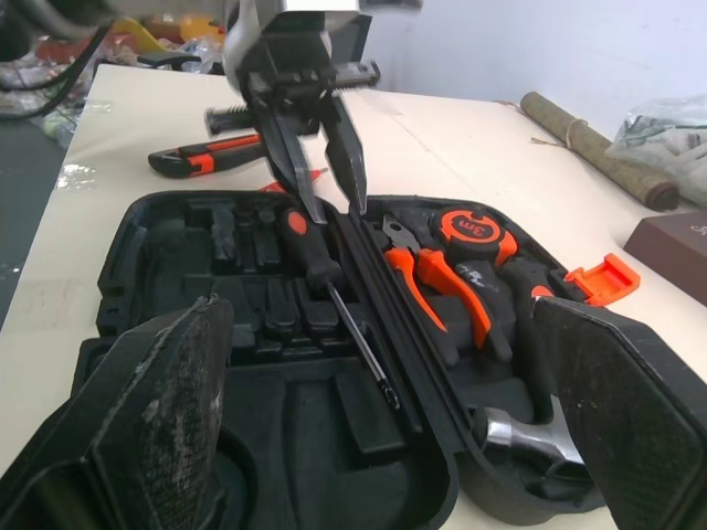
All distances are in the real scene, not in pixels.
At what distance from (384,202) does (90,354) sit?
23.5cm

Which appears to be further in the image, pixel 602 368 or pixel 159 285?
pixel 159 285

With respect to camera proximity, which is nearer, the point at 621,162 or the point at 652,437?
the point at 652,437

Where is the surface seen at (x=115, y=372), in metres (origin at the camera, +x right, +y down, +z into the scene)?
(-0.035, 0.015, 0.062)

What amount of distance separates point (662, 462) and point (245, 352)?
7.33 inches

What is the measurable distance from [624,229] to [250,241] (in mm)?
416

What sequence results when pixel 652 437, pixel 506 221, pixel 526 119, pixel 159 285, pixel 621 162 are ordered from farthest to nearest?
pixel 526 119, pixel 621 162, pixel 506 221, pixel 159 285, pixel 652 437

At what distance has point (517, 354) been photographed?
244mm

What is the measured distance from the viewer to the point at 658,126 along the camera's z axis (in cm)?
54.9

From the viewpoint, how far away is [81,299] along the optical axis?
25.0cm

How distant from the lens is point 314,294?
25.6cm

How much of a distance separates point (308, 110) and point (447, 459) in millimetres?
211

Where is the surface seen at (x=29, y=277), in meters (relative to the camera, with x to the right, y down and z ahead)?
(-0.196, 0.007, 0.257)

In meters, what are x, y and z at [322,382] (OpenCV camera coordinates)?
(-0.017, 0.058, 0.215)

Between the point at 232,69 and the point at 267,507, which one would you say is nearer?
the point at 267,507

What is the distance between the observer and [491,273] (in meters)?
0.302

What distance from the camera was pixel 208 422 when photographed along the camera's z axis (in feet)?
0.258

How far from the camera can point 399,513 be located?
0.570 ft

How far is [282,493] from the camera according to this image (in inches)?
6.64

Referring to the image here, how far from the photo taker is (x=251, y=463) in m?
0.175

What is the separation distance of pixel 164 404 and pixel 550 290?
0.272 m

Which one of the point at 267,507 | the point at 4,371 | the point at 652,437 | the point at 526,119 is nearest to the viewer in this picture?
the point at 652,437

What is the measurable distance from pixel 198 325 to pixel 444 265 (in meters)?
0.233
